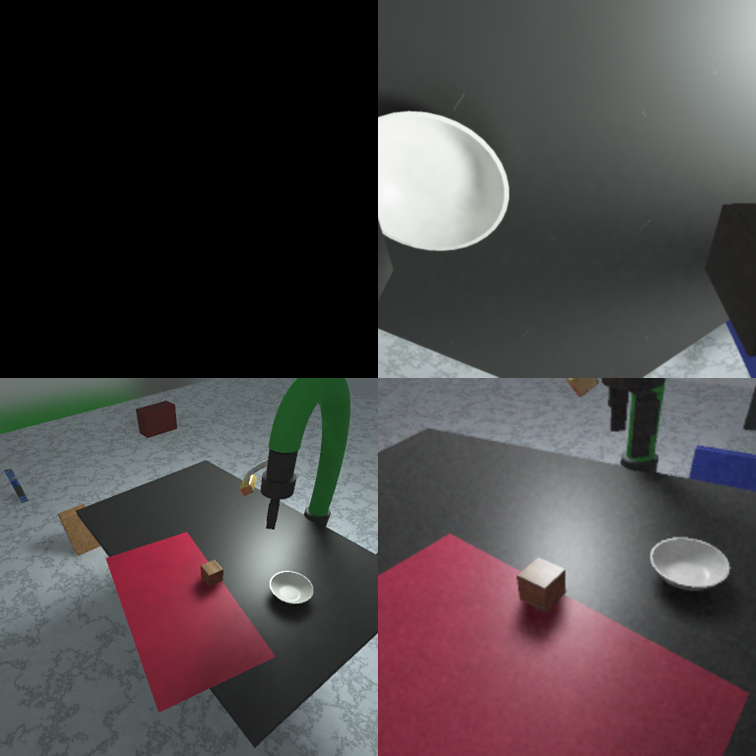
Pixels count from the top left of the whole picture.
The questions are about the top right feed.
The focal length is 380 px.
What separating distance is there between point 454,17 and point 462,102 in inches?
2.26

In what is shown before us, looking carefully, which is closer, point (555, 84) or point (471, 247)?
point (555, 84)

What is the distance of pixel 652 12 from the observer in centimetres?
25.0

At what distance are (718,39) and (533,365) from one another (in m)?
0.390

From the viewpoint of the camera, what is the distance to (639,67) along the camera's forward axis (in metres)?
0.268

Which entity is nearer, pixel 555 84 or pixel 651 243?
pixel 555 84

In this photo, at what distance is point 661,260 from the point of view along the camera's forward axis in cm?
36.7

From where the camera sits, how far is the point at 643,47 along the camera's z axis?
0.261 meters

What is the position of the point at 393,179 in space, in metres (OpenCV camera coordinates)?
(-0.139, -0.008, 0.302)

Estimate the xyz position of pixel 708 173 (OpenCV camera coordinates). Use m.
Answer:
(0.116, -0.013, 0.317)

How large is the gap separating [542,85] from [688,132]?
0.118 metres

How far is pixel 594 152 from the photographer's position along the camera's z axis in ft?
0.994

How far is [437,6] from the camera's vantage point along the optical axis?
0.243m

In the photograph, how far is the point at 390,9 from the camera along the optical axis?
0.243 m

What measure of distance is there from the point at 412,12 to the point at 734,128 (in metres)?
0.244

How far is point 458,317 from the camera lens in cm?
40.3
